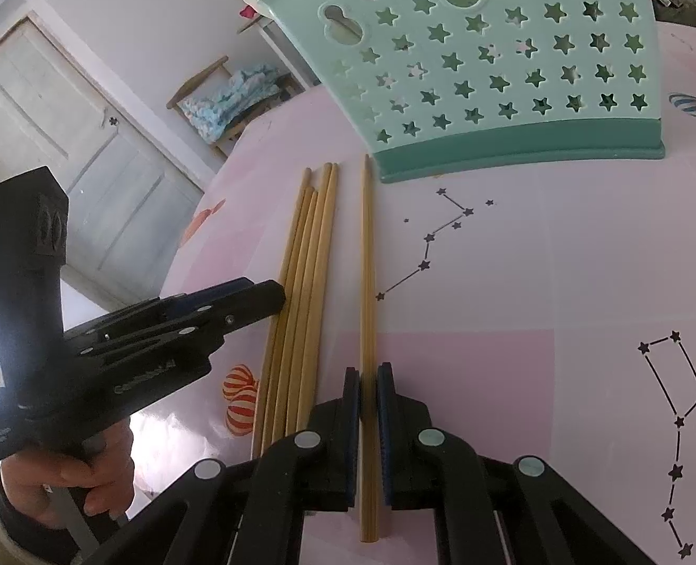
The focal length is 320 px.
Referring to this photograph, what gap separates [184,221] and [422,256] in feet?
6.061

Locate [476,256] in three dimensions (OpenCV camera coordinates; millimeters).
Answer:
(62, -13, 149)

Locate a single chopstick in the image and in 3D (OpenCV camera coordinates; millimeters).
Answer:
[368, 277], at (11, -3, 172)

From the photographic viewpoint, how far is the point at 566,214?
132mm

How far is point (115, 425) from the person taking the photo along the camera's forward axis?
11.4cm

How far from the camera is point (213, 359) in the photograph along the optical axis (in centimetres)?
21.2

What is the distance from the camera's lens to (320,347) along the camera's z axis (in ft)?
0.526

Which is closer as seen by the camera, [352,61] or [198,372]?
[198,372]

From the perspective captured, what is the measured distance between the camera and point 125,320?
153 mm

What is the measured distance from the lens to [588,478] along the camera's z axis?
7.1 cm

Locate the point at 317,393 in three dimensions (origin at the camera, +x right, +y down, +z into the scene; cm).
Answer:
(-1.5, 5.4, 15.0)

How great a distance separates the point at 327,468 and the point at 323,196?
200mm

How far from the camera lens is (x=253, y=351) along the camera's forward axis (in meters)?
0.193

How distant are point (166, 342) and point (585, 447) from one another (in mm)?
156

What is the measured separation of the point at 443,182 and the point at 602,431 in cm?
16.3

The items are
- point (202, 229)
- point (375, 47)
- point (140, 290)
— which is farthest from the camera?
point (140, 290)

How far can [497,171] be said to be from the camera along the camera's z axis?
17.2 centimetres

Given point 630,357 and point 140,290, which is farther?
point 140,290
